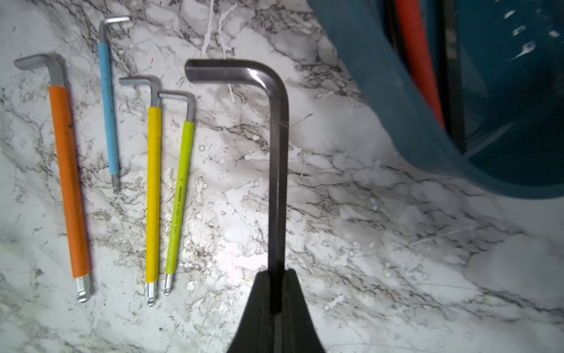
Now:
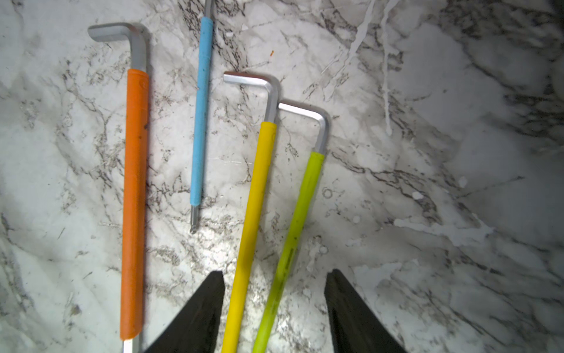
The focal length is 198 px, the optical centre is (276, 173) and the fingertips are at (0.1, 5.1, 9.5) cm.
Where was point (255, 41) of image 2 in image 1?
[139, 54]
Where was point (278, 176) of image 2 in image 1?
[168, 143]
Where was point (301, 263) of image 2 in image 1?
[192, 197]
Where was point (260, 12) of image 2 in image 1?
[140, 34]
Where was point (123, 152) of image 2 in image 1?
[55, 147]
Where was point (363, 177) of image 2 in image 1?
[222, 133]
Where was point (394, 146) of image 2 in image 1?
[238, 109]
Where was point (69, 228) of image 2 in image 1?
[24, 213]
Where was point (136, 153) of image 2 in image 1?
[64, 145]
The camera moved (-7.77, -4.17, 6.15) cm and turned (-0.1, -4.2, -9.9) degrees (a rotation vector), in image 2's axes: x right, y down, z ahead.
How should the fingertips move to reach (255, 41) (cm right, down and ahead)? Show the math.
Match in image 1: (139, 54)
Lens distortion: small
With the camera's turn undone = (139, 54) rotated by (0.1, 4.2, 9.9) degrees = (180, 39)
Disparity in x = 180 − 255 = -75 px
Pixels from centre = 180 − 276 = -96 px
Depth = (focal length × move right − pixels from centre × move ahead) ÷ disparity = (198 × (-7.77) − (-96) × 6.15) ÷ (-75) = (-1538.46 − (-590.4)) ÷ (-75) = -948.06 ÷ (-75) = 12.6 cm
Right of the camera ≈ -1.3 cm
Down from the camera ≈ -7.8 cm
From the fingertips = (right, down, depth) − fingertips = (-1.3, -7.8, 12.6) − (0.1, 5.1, 9.5) = (-1.4, -12.9, 3.1) cm
Would closing now pinch that exact spot? no
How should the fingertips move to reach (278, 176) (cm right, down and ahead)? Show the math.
Match in image 1: (168, 143)
Lens distortion: small
With the camera's turn undone = (168, 143) rotated by (0.1, 4.2, 9.9) degrees = (192, 127)
Disparity in x = 192 − 278 = -86 px
Pixels from centre = 192 − 276 = -84 px
Depth = (focal length × move right − pixels from centre × move ahead) ÷ disparity = (198 × (-7.77) − (-84) × 6.15) ÷ (-86) = (-1538.46 − (-516.6)) ÷ (-86) = -1021.86 ÷ (-86) = 11.9 cm
Right of the camera = (x − centre x) × depth ÷ focal length = (278 − 276) × 11.9 ÷ 198 = 0.1 cm
Down from the camera = (y − centre y) × depth ÷ focal length = (176 − 173) × 11.9 ÷ 198 = 0.2 cm
From the fingertips = (right, down, depth) − fingertips = (0.1, 0.2, 11.9) − (0.1, 5.1, 9.5) = (0.0, -4.9, 2.4) cm
Would closing now pinch that exact spot? no
